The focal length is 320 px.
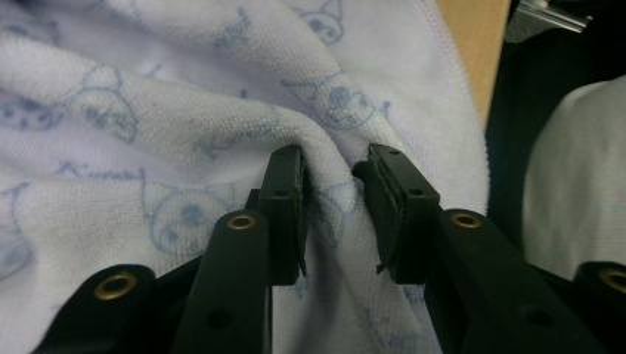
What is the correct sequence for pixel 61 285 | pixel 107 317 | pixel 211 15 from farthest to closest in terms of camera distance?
pixel 211 15 > pixel 61 285 > pixel 107 317

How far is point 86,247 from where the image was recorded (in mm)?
102

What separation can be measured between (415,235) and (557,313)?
3.2 cm

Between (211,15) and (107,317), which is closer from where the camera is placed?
(107,317)

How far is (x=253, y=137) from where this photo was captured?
106 millimetres

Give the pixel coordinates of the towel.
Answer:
(183, 111)

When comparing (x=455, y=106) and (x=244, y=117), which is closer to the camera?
(x=244, y=117)

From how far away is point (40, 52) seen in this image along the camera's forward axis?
0.341 feet

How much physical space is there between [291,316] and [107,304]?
6.1 cm

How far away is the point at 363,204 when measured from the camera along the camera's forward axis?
4.03 inches

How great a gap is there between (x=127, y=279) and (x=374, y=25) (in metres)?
0.138

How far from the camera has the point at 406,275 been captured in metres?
0.083

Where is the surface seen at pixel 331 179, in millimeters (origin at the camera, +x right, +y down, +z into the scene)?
(6, 1, 102)

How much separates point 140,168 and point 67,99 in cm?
3.6

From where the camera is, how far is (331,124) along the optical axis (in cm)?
11.1

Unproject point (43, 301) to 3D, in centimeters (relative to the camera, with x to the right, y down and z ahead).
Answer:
(-8.4, 3.9, 9.9)

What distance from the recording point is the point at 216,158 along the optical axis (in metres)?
0.111

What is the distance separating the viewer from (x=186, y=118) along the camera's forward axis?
0.103 meters
